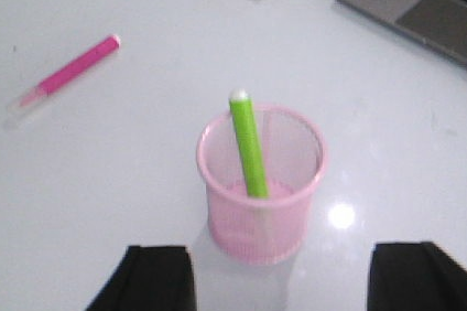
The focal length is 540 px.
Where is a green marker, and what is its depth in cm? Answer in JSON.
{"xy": [241, 105], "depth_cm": 36.4}
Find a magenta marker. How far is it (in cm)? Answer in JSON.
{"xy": [99, 51], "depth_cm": 54.4}
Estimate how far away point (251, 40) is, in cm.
58.5
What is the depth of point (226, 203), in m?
0.347
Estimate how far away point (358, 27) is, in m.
0.605
